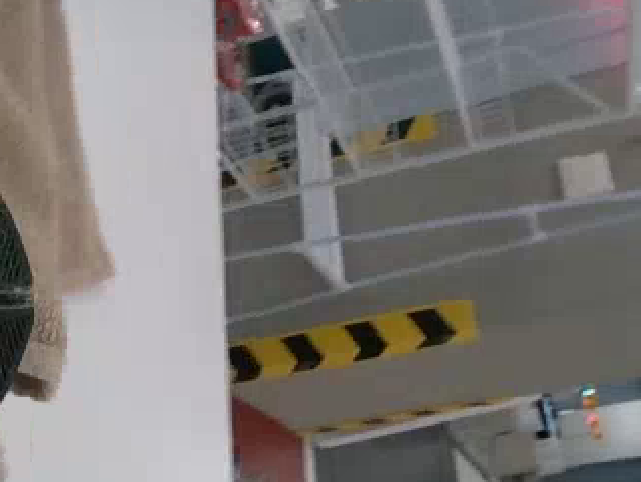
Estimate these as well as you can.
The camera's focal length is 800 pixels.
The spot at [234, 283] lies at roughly 2.41 metres from the camera.
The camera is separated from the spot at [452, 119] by 2.42 metres.
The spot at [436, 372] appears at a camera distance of 2.44 metres.
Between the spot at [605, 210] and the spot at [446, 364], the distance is 0.64 metres.
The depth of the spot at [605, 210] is 2.13 metres.
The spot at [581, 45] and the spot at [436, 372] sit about 1.03 metres from each other.
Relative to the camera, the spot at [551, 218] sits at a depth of 2.18 metres.
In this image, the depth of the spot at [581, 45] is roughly 2.22 metres.
